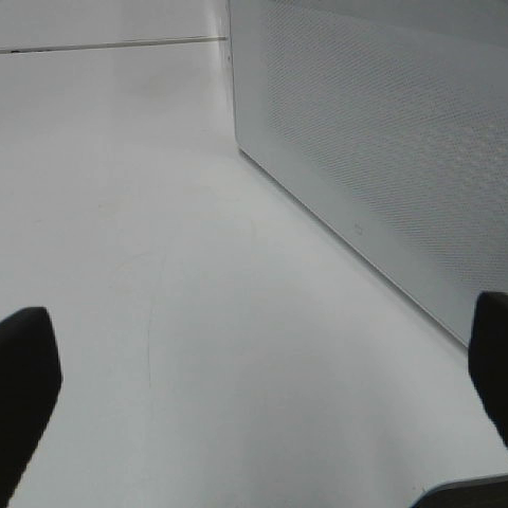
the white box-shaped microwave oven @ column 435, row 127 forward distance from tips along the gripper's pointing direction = 21.0 cm.
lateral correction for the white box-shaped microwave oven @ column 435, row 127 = Right.
